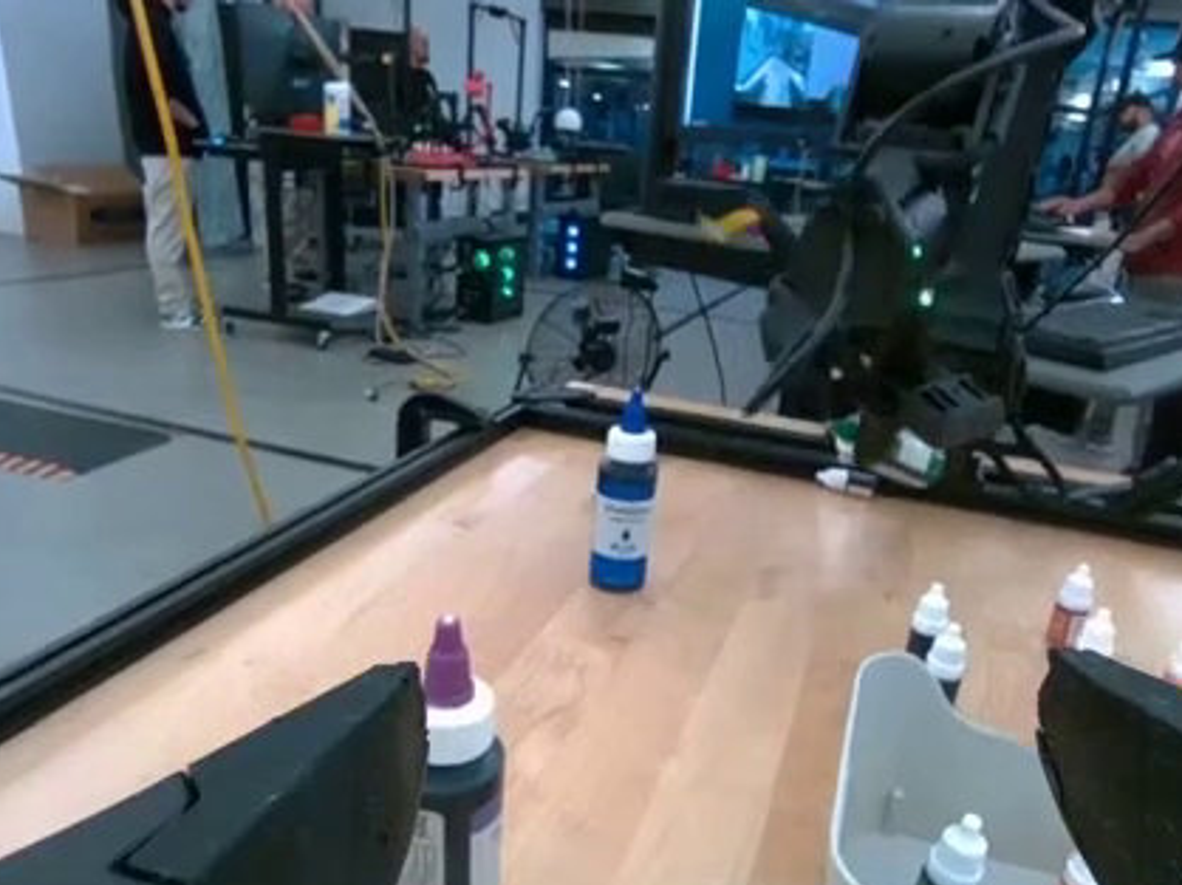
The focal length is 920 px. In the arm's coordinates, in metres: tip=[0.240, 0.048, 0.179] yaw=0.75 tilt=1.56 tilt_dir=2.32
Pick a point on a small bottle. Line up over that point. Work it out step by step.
Small bottle: at (629, 456)
Going straight down, the gripper lands: below the picture
Error right in the picture ≈ -0.010 m
Error up in the picture ≈ 0.377 m
Picture right, in the arm's axes = (cos(yaw), sin(yaw)) = (cos(0.75), sin(0.75)) = (0.732, 0.682)
Picture up, in the arm's axes = (-sin(yaw), cos(yaw)) = (-0.682, 0.732)
Move = error right * picture right + error up * picture up = -0.010 * (0.732, 0.682) + 0.377 * (-0.682, 0.732) = (-0.264, 0.269) m
Goal = tip + move = (0.240, 0.048) + (-0.264, 0.269) = (-0.024, 0.317) m
Length of the move = sqrt((-0.264)^2 + 0.269^2) = 0.377 m
Lined up before moving (within 0.02 m)? 0.377 >= 0.02, so no
